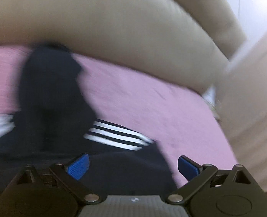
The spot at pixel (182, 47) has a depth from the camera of 0.557 m.
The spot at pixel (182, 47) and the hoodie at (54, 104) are 0.553 m apart.
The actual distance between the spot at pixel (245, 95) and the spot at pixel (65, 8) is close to 1.554 m.
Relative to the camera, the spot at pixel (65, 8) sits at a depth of 0.284 m.
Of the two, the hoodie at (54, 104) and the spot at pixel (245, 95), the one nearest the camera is the hoodie at (54, 104).
